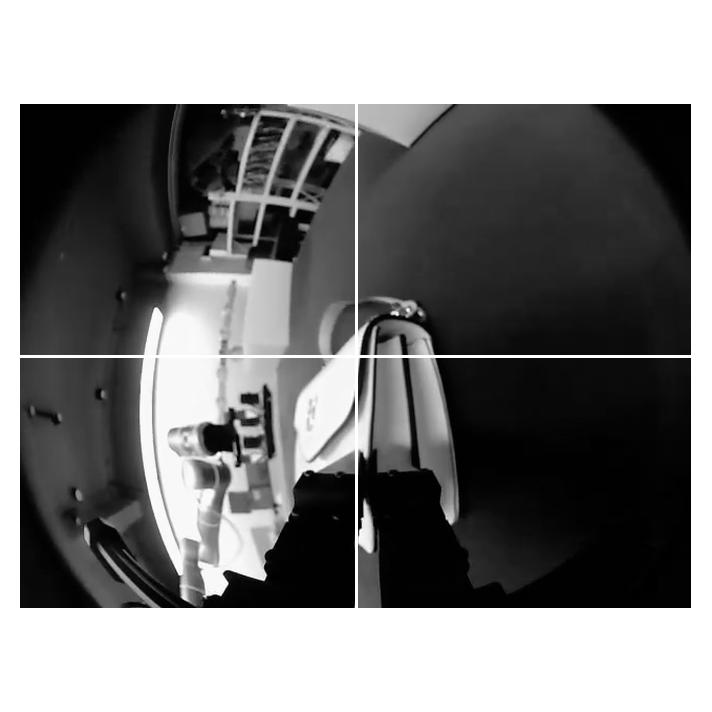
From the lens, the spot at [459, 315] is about 0.13 metres away.
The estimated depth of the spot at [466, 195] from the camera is 0.11 metres.
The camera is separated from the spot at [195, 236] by 2.33 metres.
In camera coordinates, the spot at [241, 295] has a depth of 2.65 metres.
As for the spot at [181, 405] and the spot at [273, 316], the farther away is the spot at [181, 405].
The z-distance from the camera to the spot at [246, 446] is 2.11 metres.
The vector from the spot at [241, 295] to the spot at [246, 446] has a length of 1.99 metres.
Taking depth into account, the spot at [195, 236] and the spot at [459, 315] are 4.10 metres apart.
